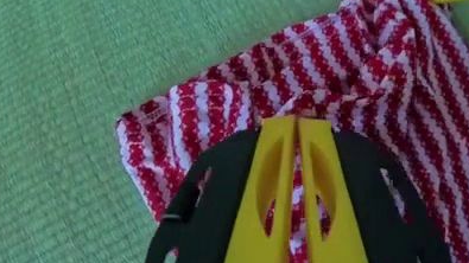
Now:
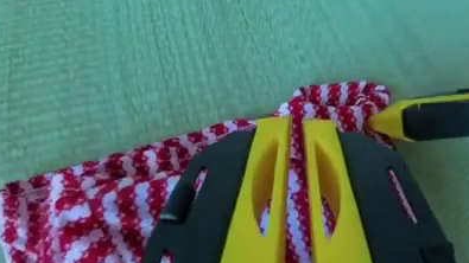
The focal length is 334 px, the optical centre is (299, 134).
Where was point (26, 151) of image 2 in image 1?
[126, 85]
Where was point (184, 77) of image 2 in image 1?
out of view
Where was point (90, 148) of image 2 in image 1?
[184, 67]
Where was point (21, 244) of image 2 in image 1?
[149, 162]
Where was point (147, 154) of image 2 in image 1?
[239, 58]
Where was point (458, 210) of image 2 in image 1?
out of view
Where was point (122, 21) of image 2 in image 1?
out of view
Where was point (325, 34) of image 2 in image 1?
out of view
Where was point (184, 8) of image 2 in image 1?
out of view
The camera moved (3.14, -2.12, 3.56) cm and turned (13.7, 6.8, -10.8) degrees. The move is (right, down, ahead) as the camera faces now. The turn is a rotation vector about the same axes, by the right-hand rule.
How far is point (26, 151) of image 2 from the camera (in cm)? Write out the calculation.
Match in image 1: (126, 85)
Lens distortion: too large to triangulate
Depth by eye ≈ 17.7 cm
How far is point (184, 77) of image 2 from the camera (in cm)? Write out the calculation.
Match in image 1: out of view, so can't triangulate
Depth by eye ≈ 24.4 cm
